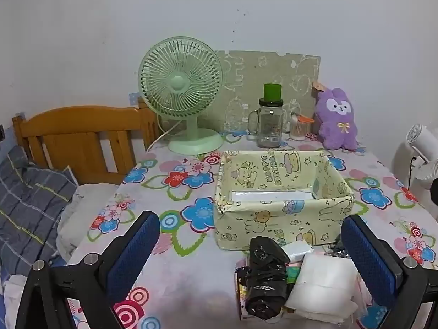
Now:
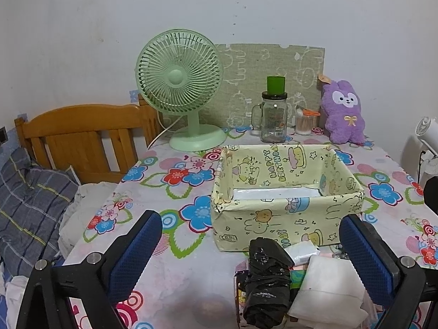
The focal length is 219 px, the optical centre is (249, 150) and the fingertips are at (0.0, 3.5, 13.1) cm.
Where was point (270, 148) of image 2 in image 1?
[267, 154]
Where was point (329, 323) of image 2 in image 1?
[323, 314]
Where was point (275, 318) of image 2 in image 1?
[274, 308]
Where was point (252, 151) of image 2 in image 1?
[250, 156]
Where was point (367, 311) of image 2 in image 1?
[357, 303]
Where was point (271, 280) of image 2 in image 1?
[270, 274]
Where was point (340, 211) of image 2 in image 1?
[332, 213]
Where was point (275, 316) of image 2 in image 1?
[274, 307]
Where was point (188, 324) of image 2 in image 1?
[193, 317]
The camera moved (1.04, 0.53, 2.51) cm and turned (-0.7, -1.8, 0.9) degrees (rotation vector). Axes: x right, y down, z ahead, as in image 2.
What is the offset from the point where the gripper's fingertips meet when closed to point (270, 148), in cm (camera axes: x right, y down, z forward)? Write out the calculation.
Same point in image 1: (267, 154)
Lens distortion: small
With the camera's turn undone = (267, 154) rotated by (0.7, 1.8, -0.9) degrees = (274, 151)
Shift in x = 274 - 270 = 4 px, too small to triangulate
Estimated depth ~ 38.3 cm
Right of the camera = (x - centre x) * depth / focal length = (270 - 249) * 38.3 / 219 = 3.7 cm
Down from the camera = (y - centre y) * depth / focal length = (148 - 150) * 38.3 / 219 = -0.3 cm
From the fingertips = (right, down, depth) - fingertips = (3.7, -0.3, 38.3) - (0.0, 3.5, 13.1) = (3.7, -3.8, 25.2) cm
Would the fingertips close on that exact spot? no
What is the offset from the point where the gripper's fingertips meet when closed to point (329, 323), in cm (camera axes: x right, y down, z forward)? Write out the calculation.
Same point in image 1: (323, 314)
Lens distortion: too large to triangulate
Estimated depth ~ 14.8 cm
Right of the camera ~ 7.6 cm
Down from the camera ~ 16.4 cm
From the fingertips = (right, down, depth) - fingertips = (7.6, 16.4, 14.8) - (0.0, 3.5, 13.1) = (7.6, 12.9, 1.7) cm
Would the fingertips close on that exact spot? no
